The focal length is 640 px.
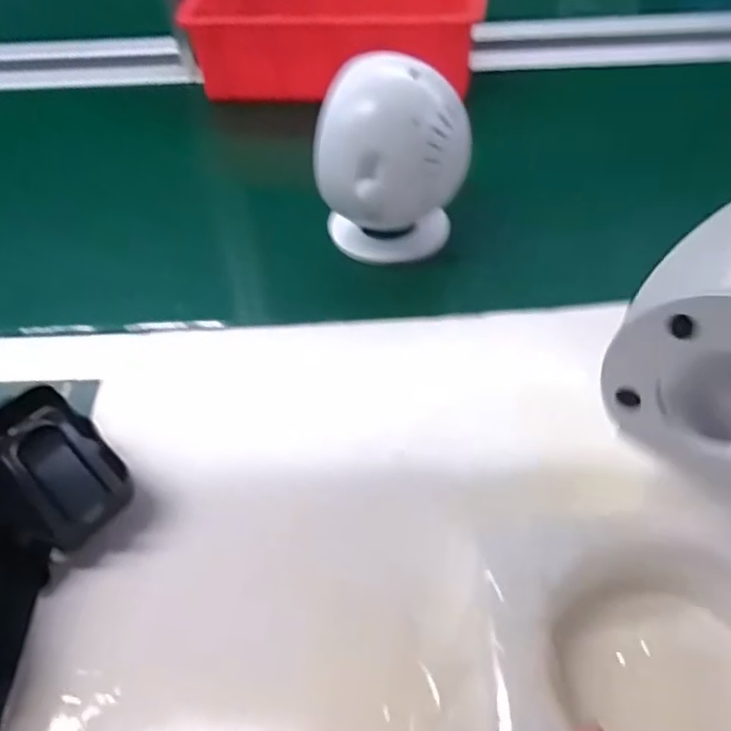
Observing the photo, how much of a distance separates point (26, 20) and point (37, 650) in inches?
71.43

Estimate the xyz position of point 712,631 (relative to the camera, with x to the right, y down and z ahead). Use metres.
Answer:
(0.152, 0.116, 0.276)

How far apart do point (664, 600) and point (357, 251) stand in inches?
12.42

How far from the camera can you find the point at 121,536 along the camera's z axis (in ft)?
1.090

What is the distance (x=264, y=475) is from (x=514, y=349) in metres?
0.174

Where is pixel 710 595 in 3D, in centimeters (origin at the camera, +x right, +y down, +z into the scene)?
(15.3, 10.2, 28.0)

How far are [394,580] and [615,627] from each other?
105 millimetres

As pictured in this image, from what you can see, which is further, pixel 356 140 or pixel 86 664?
pixel 356 140

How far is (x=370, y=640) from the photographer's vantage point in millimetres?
304

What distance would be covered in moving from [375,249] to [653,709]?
1.138 ft

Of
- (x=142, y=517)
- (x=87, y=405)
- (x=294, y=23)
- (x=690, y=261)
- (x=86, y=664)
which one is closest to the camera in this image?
(x=690, y=261)

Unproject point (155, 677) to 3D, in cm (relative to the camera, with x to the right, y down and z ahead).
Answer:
(-9.7, 14.4, 29.5)

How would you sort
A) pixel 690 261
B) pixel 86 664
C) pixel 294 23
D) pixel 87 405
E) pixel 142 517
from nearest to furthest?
1. pixel 690 261
2. pixel 86 664
3. pixel 142 517
4. pixel 87 405
5. pixel 294 23

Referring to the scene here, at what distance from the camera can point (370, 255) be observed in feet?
1.609

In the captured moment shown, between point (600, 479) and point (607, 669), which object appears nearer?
point (607, 669)

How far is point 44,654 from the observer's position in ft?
0.970

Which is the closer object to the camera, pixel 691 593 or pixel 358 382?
pixel 691 593

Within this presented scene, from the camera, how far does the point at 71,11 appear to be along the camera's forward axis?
1655 mm

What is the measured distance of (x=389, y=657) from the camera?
29.7cm

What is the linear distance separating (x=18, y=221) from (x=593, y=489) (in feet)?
2.731

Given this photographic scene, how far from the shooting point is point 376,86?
15.93 inches

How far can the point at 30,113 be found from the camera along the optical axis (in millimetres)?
771

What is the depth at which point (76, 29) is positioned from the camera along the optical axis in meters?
1.688
